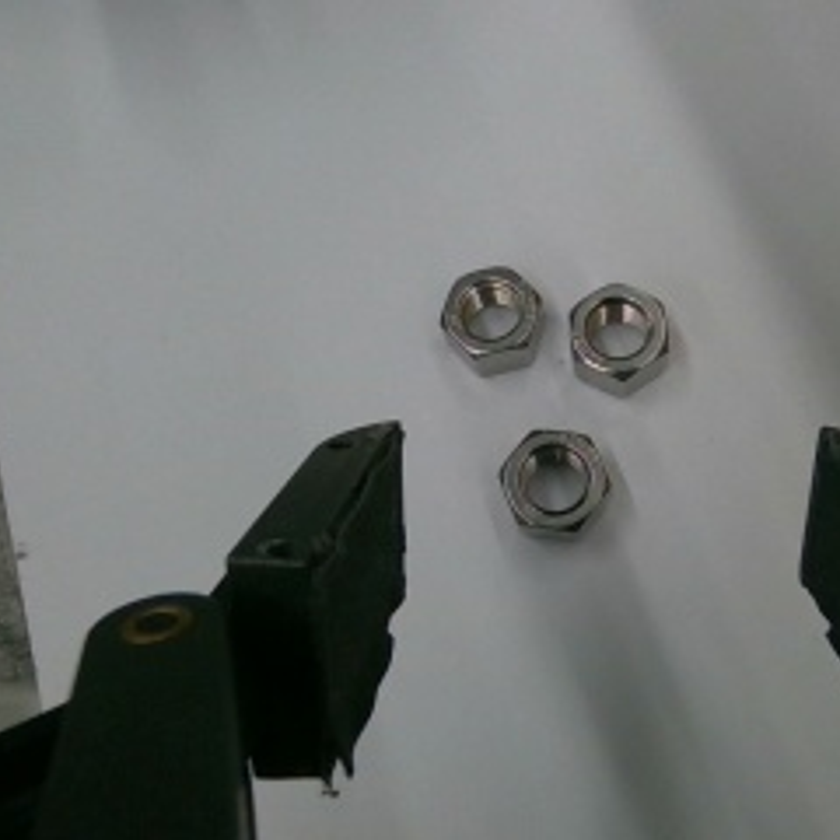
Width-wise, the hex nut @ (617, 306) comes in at 2.1cm.
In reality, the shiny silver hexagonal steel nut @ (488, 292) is 2.1cm wide.
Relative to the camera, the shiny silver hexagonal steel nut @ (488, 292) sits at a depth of 17.6cm.
